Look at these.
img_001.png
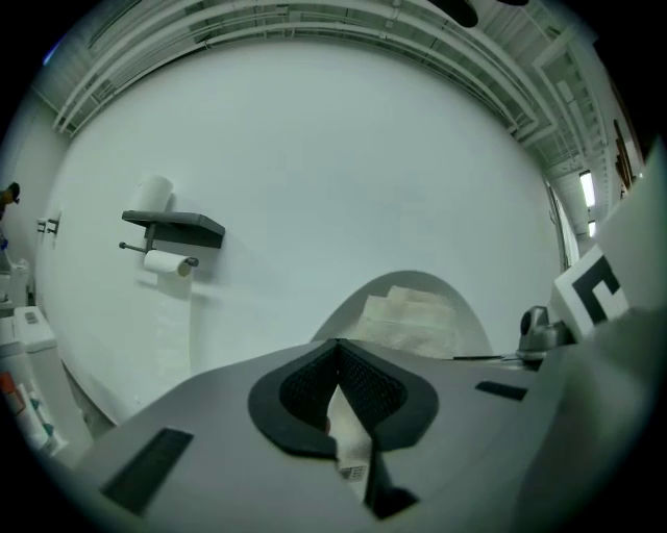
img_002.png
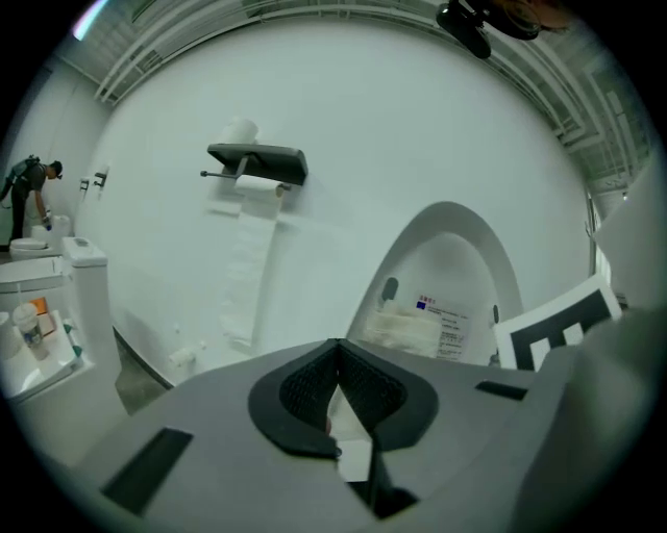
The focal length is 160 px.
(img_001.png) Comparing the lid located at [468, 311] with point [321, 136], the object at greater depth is point [321, 136].
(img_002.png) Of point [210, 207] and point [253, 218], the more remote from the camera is point [210, 207].
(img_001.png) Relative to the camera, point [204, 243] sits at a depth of 29.1 cm.
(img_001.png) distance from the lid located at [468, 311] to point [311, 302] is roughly 28.2 cm
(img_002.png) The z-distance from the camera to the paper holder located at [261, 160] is 34.4 cm.
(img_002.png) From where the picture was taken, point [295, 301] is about 39.5 cm away.
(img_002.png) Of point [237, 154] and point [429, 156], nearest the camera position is point [237, 154].
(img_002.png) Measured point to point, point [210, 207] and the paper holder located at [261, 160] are 22.1 cm apart.
